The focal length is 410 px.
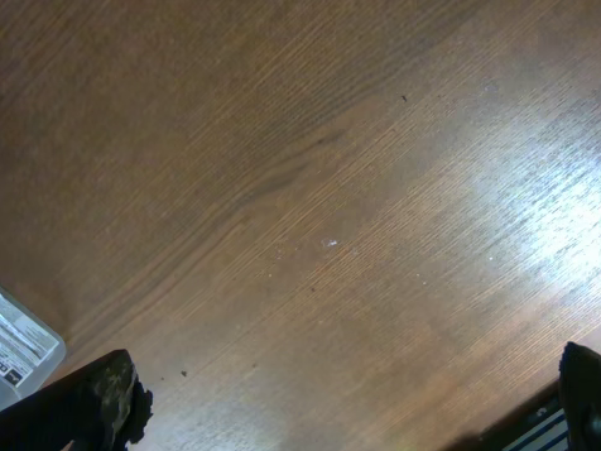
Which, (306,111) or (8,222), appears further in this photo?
(8,222)

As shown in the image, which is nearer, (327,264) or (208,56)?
(208,56)

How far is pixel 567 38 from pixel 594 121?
0.067 metres

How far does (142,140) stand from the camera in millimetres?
307

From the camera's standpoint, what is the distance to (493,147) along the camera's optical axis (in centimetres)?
30.3

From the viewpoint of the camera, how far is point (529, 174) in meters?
0.309

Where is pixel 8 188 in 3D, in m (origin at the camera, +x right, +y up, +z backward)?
(-0.217, 0.027, -0.320)

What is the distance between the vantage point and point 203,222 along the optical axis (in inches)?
12.81

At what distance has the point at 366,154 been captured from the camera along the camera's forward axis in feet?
1.006

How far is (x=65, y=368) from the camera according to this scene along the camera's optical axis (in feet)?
1.212

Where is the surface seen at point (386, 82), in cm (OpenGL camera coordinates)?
(6.3, 10.3, -29.0)

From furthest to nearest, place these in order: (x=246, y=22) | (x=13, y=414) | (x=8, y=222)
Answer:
1. (x=8, y=222)
2. (x=246, y=22)
3. (x=13, y=414)

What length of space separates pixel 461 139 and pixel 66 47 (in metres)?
0.286

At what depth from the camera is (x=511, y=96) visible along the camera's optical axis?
291 millimetres

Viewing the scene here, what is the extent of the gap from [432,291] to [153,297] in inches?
9.16

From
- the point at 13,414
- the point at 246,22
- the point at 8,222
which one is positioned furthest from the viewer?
the point at 8,222

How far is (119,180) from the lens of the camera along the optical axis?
0.316 meters

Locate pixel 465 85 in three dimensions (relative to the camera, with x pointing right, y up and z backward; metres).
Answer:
(0.121, 0.103, -0.290)

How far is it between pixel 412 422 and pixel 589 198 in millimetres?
256

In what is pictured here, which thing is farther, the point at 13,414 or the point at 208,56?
the point at 208,56

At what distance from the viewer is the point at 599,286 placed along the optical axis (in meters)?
0.338

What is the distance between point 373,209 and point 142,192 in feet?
0.580

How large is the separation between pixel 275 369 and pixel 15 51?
309 mm
